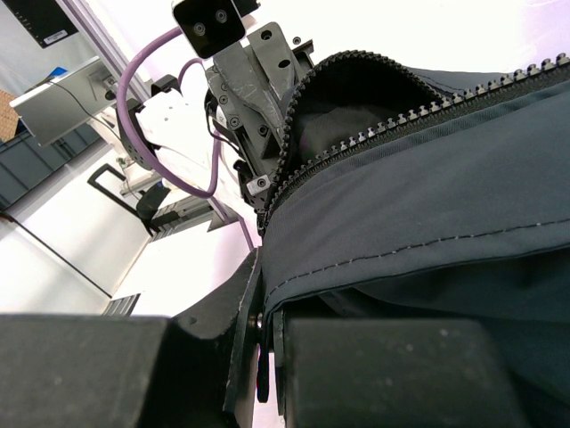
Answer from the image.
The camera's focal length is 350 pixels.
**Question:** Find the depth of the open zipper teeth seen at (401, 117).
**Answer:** 10.2 centimeters

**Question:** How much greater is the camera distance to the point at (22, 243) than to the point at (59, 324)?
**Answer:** 225.0 centimeters

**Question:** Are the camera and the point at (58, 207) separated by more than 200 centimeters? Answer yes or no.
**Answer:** Yes

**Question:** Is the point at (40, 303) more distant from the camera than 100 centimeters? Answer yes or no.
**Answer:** Yes

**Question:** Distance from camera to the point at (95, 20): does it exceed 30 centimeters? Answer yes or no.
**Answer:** Yes

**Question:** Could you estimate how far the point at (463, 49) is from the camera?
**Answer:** 59.4 centimeters

